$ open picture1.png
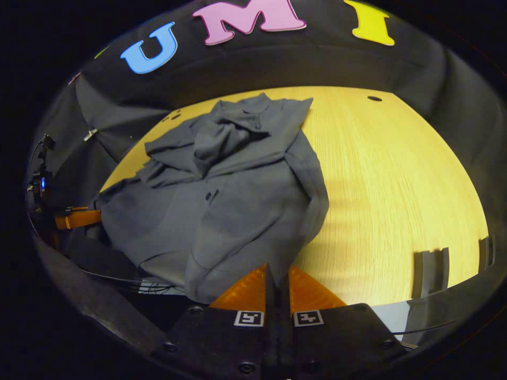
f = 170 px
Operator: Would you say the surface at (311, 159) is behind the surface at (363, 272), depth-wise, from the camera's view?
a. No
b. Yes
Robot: b.
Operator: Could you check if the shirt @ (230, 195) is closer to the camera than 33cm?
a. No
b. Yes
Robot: b.
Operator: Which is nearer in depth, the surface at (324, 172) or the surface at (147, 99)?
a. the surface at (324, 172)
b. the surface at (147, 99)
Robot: a.
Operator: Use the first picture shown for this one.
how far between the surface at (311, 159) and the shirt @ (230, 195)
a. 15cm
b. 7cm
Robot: a.
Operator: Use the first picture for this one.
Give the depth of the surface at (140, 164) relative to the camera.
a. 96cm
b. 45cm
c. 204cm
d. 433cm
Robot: b.
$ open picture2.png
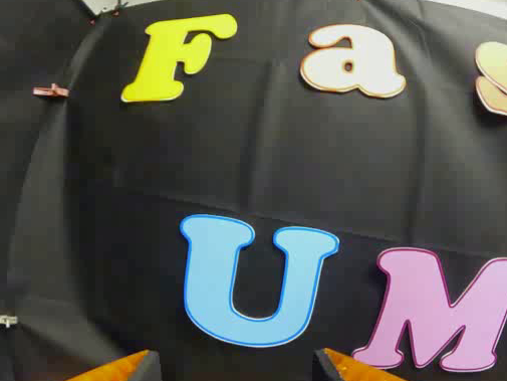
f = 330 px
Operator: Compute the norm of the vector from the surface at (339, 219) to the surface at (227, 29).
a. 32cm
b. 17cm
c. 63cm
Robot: c.
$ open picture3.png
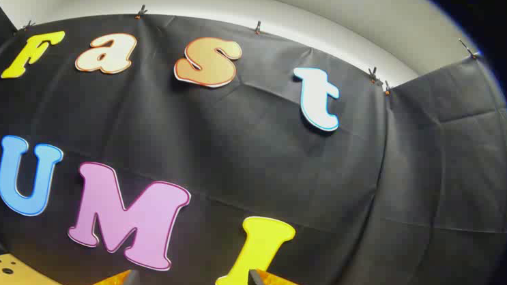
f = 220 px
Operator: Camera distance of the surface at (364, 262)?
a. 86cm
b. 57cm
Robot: b.
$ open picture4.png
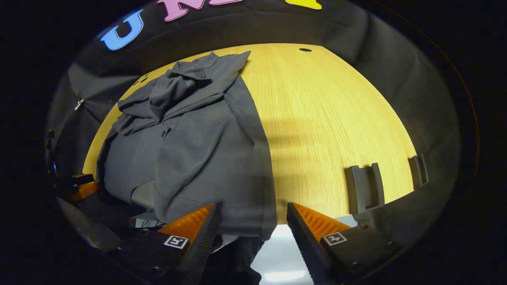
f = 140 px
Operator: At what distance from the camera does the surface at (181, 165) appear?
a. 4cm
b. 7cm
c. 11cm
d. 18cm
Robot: d.
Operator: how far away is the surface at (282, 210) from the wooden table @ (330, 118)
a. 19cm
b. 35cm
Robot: a.
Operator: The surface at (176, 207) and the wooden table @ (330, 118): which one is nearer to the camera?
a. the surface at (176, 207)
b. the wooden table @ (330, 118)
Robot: a.
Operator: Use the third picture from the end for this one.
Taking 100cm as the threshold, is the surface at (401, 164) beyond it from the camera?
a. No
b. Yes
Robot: a.
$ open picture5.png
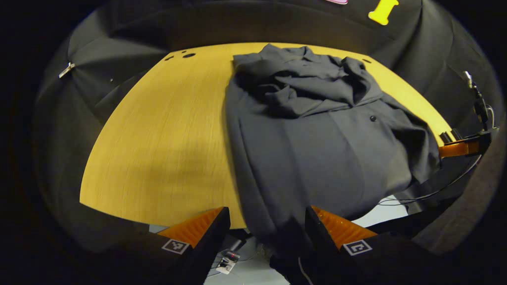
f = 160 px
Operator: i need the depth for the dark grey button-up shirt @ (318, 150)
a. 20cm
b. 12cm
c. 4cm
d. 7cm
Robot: a.
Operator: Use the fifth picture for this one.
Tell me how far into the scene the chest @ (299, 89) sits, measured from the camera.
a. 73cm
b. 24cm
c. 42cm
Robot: b.
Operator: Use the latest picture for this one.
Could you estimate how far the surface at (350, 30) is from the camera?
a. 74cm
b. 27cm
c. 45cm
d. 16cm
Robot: c.
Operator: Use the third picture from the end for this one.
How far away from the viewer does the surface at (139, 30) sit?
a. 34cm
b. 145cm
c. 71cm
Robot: c.
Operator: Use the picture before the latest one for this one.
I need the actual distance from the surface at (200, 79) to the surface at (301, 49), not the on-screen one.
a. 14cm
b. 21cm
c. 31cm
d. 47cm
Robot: d.
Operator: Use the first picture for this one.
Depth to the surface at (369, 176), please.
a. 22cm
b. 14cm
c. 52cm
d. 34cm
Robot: a.
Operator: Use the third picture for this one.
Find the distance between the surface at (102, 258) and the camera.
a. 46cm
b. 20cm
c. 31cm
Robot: a.
